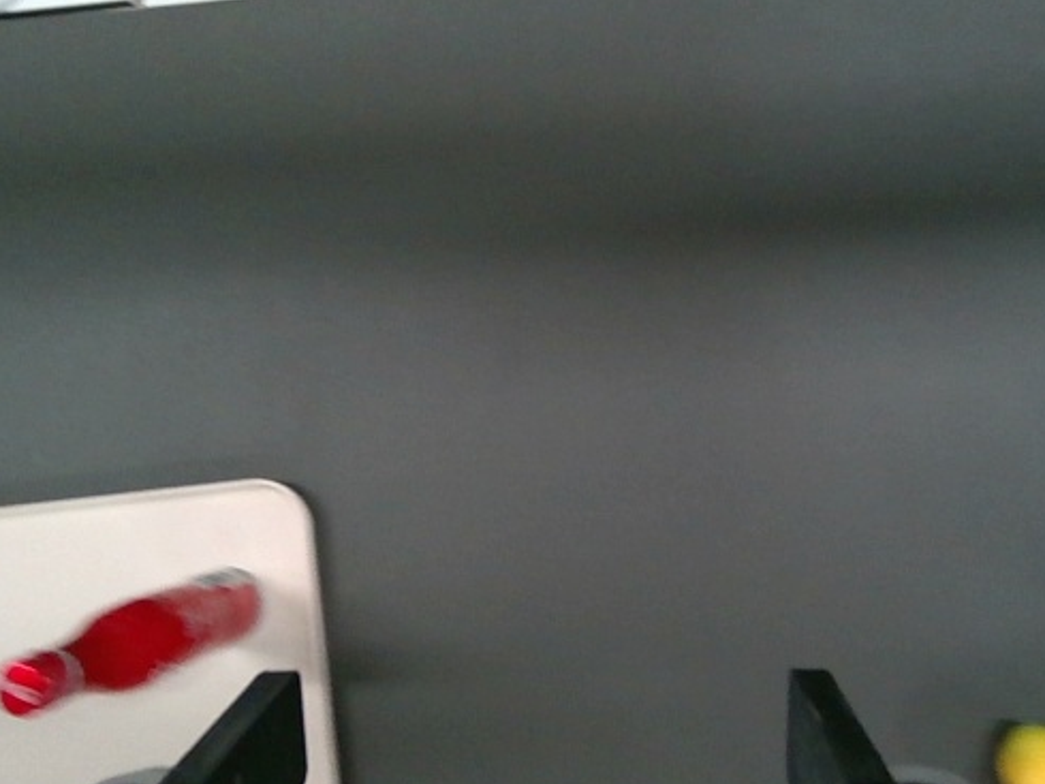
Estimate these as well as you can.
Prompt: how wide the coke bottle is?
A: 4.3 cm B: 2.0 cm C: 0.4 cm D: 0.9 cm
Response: A

